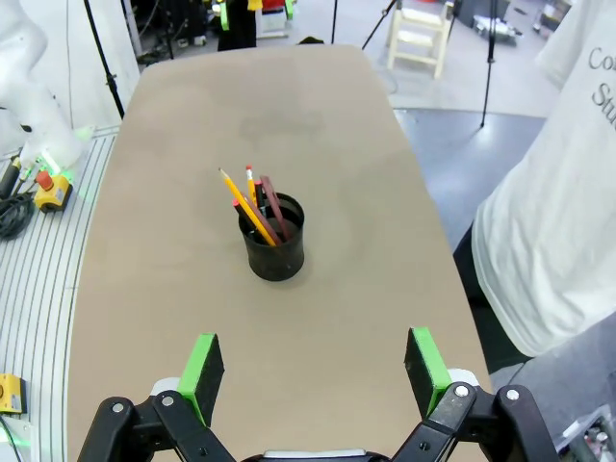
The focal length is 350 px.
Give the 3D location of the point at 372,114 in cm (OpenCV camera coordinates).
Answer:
(13.4, -26.3, 69.7)

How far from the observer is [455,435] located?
0.079 m

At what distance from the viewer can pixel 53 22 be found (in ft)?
3.660

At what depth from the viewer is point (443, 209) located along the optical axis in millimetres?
1808

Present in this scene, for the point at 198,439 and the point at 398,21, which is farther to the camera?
the point at 398,21

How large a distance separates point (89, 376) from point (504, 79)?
11.503 feet

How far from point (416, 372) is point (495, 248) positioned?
1.754 feet

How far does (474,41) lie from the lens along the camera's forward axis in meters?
3.011

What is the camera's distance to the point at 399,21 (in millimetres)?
2184

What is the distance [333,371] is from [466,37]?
3.909 meters

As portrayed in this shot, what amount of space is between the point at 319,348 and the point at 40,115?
83.2 cm

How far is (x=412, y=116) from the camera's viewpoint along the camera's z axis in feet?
7.305

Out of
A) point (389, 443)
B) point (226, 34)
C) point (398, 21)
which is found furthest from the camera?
point (398, 21)

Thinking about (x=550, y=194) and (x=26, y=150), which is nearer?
(x=550, y=194)

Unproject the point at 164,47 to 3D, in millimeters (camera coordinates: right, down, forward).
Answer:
(-1265, -1673, 2558)

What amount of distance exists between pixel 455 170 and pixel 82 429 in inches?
83.94

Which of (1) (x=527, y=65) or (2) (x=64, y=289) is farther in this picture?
(1) (x=527, y=65)

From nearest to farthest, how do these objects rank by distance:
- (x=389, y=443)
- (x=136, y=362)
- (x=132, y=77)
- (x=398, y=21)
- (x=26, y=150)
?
(x=389, y=443) < (x=136, y=362) < (x=26, y=150) < (x=132, y=77) < (x=398, y=21)

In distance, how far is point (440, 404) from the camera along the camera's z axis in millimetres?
90

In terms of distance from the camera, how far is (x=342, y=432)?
0.383 m

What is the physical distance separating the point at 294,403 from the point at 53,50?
1.883 metres

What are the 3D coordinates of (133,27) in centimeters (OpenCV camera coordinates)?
(-163.6, -197.3, 254.5)

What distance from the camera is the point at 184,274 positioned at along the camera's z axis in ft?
1.618
